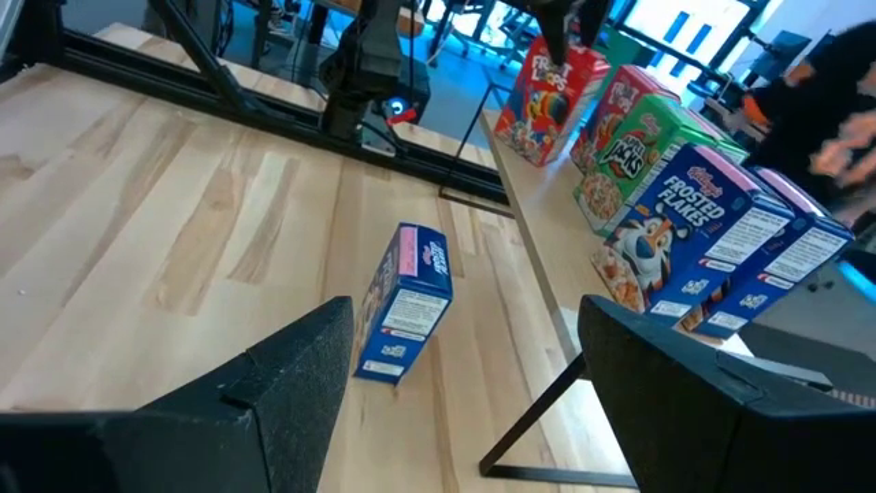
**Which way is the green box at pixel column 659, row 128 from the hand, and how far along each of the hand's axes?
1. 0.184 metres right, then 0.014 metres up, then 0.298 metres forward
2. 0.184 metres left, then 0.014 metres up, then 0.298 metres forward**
1

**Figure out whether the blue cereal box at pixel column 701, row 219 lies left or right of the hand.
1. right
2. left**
1

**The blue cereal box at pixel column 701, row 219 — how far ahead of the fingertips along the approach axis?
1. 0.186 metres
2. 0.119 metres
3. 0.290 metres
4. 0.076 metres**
1

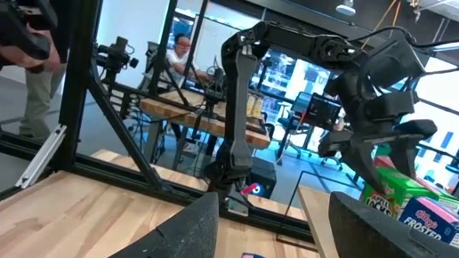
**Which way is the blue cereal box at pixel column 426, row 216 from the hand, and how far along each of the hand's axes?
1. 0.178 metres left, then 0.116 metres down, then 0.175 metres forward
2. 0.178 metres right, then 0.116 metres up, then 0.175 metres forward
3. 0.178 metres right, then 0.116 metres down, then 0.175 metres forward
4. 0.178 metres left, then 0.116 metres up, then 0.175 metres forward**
3

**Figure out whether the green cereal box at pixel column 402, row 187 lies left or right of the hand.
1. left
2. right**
2

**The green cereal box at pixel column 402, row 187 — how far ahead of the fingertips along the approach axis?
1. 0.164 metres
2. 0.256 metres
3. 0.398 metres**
2

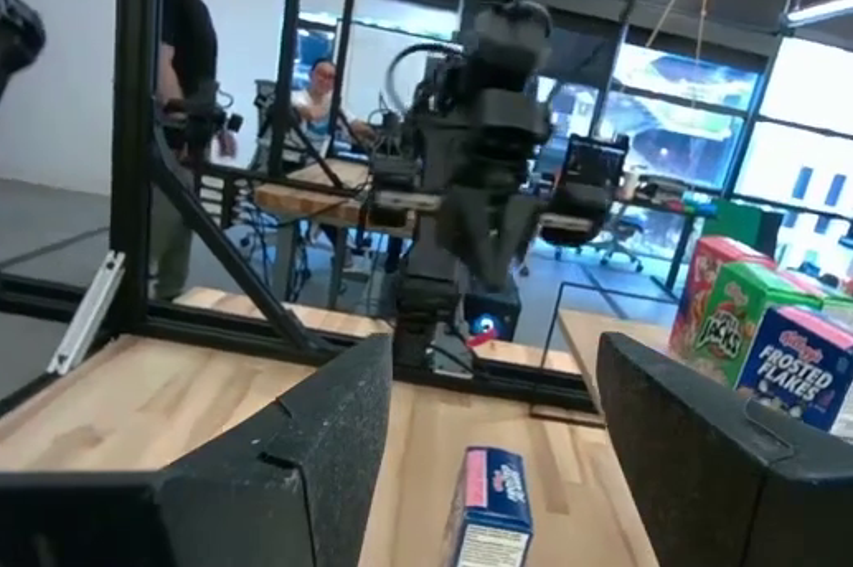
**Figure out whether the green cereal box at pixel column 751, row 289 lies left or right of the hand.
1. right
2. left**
1

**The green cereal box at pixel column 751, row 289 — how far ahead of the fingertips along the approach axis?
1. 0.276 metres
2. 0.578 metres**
1

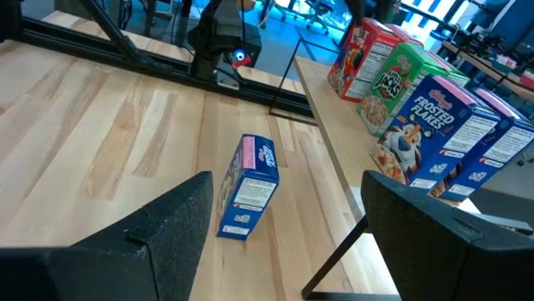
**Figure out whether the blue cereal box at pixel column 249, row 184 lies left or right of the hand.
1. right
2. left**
2

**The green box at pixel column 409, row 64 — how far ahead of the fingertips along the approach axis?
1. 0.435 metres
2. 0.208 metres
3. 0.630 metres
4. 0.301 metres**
4

